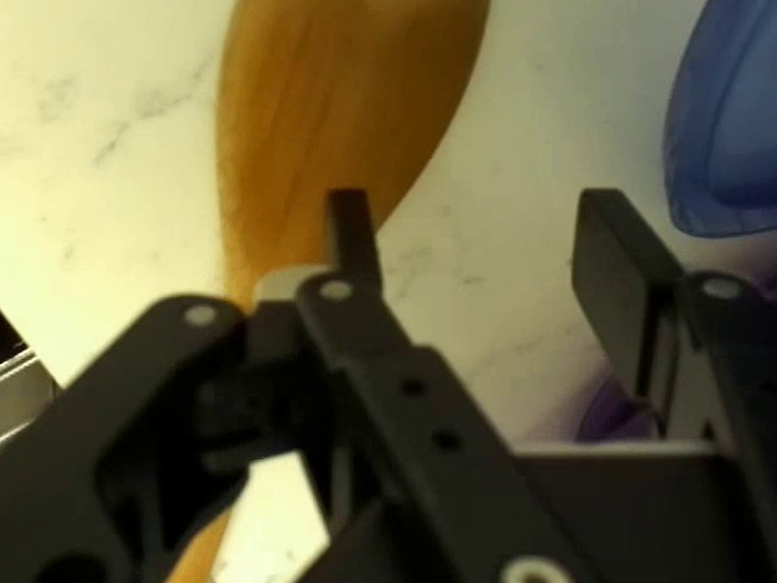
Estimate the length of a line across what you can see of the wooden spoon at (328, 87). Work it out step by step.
Actual size ~ 5.8 cm
Edges: (224, 54), (447, 125)
Apparent size = sqrt((447 - 224)**2 + (125 - 54)**2) = 234 px
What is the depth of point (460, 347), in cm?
25.4
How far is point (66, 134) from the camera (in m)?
0.20
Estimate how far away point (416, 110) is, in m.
0.22
